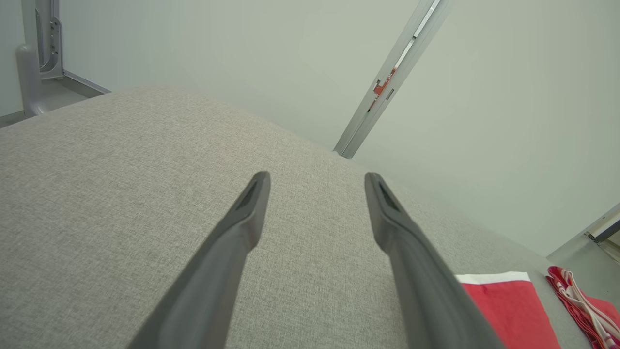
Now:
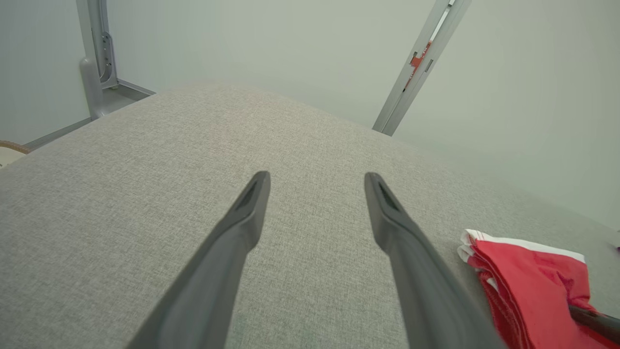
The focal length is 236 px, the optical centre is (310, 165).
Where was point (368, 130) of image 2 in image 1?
[328, 153]
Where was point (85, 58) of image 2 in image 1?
[24, 45]
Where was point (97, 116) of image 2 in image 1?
[30, 112]
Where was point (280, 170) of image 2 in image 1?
[227, 195]
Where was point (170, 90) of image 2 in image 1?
[115, 94]
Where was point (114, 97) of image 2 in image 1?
[57, 89]
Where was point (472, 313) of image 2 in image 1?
on the gripper
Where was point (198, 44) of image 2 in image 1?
[160, 44]
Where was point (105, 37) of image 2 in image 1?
[54, 23]
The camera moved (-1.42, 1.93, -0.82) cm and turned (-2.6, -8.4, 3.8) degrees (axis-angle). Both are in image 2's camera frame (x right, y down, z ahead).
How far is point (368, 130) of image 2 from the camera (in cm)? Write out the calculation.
In image 1: (328, 153)
Lens distortion: small
Corrected for the turn = (328, 153) rotated by (2.6, 8.4, -3.8) degrees = (362, 139)
Shift in y = 139 − 130 = 9 px, too small to triangulate
Depth by eye ≈ 45.2 cm
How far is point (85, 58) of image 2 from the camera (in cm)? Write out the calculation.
In image 1: (24, 45)
Lens distortion: too large to triangulate
Depth by eye ≈ 59.0 cm
